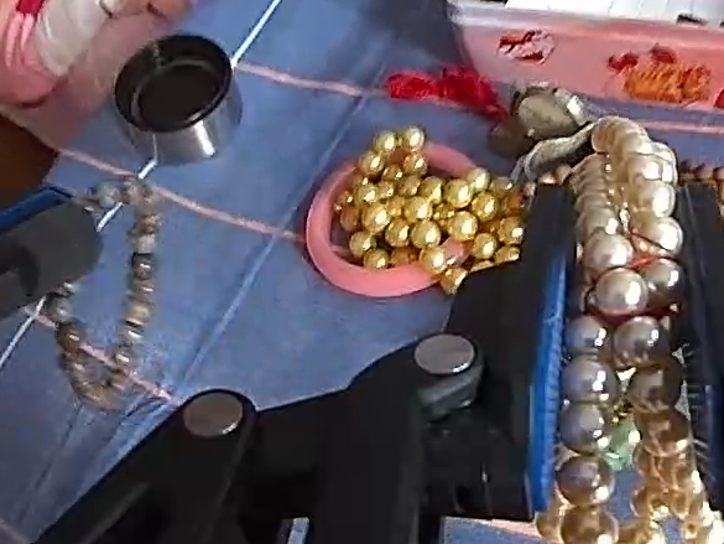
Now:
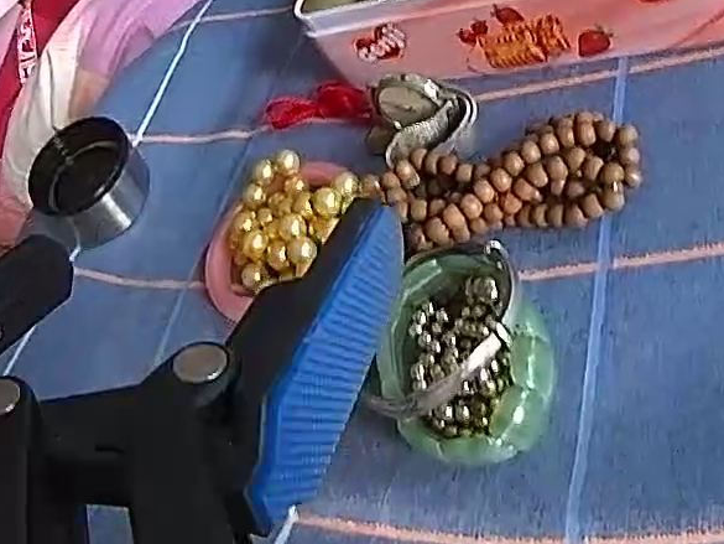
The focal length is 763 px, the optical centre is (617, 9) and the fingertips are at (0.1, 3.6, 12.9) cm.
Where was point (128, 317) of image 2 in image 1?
[205, 250]
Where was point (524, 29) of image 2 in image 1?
[672, 71]
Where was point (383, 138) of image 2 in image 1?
[511, 139]
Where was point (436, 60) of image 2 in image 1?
[575, 75]
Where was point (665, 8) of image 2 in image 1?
out of view
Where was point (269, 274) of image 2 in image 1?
[382, 248]
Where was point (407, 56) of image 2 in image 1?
[548, 64]
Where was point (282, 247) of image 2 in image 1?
[406, 226]
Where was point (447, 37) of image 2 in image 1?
[595, 59]
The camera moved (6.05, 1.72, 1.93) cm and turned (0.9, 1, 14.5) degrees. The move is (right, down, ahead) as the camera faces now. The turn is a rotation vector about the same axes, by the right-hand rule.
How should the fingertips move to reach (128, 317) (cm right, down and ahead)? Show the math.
In image 1: (205, 250)
Lens distortion: too large to triangulate
Depth by eye ~ 25.8 cm
Right of the camera ~ -21.1 cm
Down from the camera ~ 13.2 cm
Offset = (right, down, depth) - fingertips = (-21.1, 13.2, 25.8) - (0.1, 3.6, 12.9) = (-21.2, 9.6, 12.9) cm
Between the fingers? no
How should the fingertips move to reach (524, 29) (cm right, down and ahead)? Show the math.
In image 1: (672, 71)
Lens distortion: small
Corrected for the turn = (672, 71) rotated by (-0.9, -1, -14.5) degrees = (674, 69)
Shift in x = 674 - 524 = 150 px
Pixels from centre = 674 - 617 = 57 px
Depth = (focal length * move right - pixels from centre * move ahead) / shift = (763 * 6.05 - 57 * 1.93) / 150 = (4616.15 - 110.01) / 150 = 4506.14 / 150 = 30.0 cm
Right of the camera = (x - centre x) * depth / focal length = (524 - 617) * 30.0 / 763 = -3.7 cm
Down from the camera = (y - centre y) * depth / focal length = (29 - 9) * 30.0 / 763 = 0.8 cm
Offset = (right, down, depth) - fingertips = (-3.7, 0.8, 30.0) - (0.1, 3.6, 12.9) = (-3.8, -2.8, 17.1) cm
Between the fingers? no
